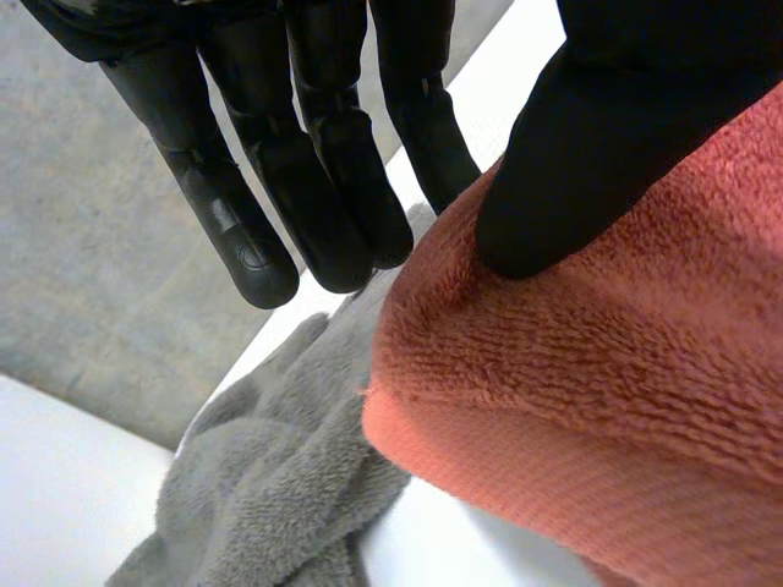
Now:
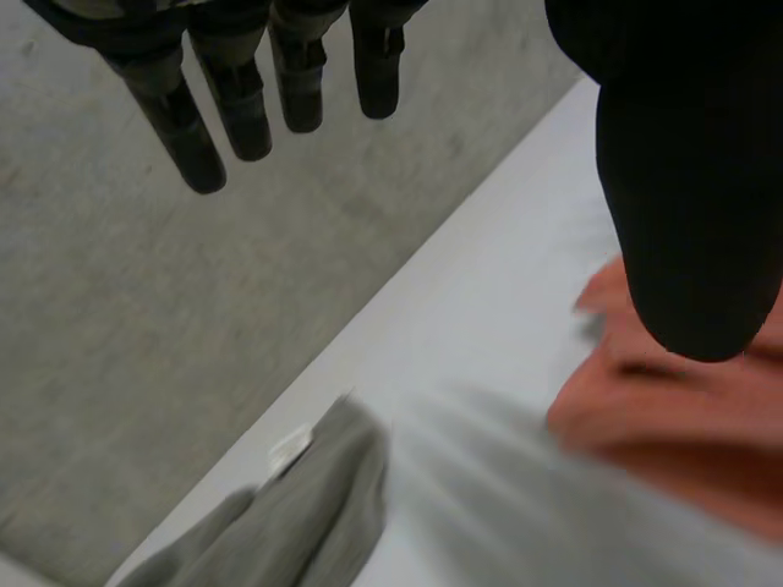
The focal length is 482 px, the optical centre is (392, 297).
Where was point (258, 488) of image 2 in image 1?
[330, 315]
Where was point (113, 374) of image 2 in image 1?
[150, 223]
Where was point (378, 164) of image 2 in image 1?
out of view
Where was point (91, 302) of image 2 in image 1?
[110, 140]
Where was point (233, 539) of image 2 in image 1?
[322, 348]
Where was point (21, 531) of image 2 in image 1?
[93, 387]
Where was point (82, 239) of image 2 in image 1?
[83, 61]
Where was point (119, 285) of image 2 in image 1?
[137, 118]
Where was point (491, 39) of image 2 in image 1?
out of view
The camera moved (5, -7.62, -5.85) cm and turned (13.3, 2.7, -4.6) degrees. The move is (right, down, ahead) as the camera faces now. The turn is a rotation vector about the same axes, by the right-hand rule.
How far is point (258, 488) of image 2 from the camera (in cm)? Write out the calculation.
Same point in image 1: (330, 315)
Lens distortion: small
With the camera's turn undone = (330, 315) rotated by (-13.3, -2.7, 4.6) degrees = (298, 424)
Shift in y = 424 - 488 = -64 px
Pixels from centre = 424 - 297 = 127 px
Depth = (focal length * move down - pixels from centre * move ahead) / shift = (482 * (-7.62) - 127 * (-5.85)) / (-64) = (-3672.84 - (-742.95)) / (-64) = -2929.89 / (-64) = 45.8 cm
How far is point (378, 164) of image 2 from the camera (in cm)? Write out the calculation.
Same point in image 1: out of view, so can't triangulate
Estimated depth ~ 68.5 cm
